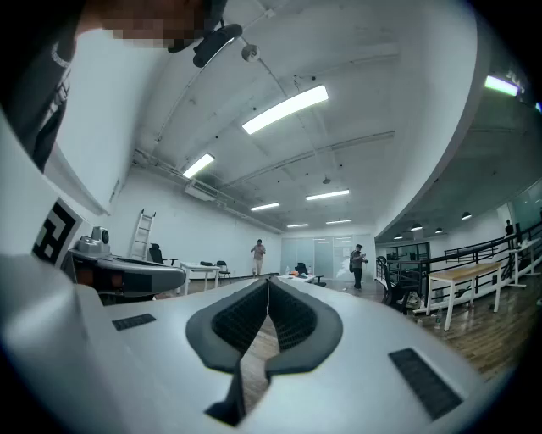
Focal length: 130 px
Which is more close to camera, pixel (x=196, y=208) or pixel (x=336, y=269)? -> pixel (x=196, y=208)
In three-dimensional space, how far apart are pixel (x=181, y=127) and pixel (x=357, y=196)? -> 21.2 feet
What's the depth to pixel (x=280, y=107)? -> 4.4 feet
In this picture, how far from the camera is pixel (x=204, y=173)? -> 12.4 feet
